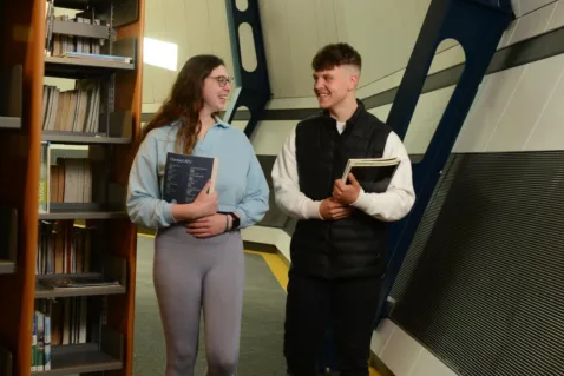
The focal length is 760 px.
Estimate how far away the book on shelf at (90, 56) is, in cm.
343.9
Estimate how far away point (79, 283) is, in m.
3.479
